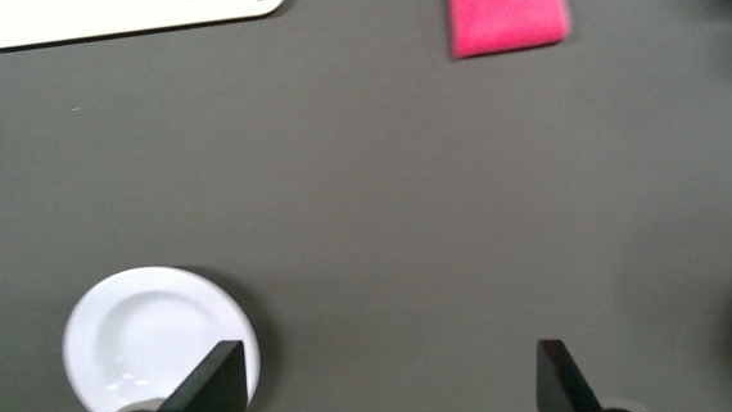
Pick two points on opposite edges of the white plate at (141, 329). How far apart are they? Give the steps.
Actual span ≈ 22.3 cm
Edge pixels: (63, 353), (249, 325)
Span in the image = √((249 - 63)² + (353 - 325)²) = 188 px
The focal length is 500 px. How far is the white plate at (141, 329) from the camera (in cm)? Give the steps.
Depth = focal length × actual span / span in the image = 500 × 22.3 / 188 = 59.3 cm
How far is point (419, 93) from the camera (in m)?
0.548
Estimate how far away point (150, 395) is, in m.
0.598
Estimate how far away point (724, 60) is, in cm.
53.8
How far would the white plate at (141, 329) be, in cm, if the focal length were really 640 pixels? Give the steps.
Depth = focal length × actual span / span in the image = 640 × 22.3 / 188 = 75.9 cm
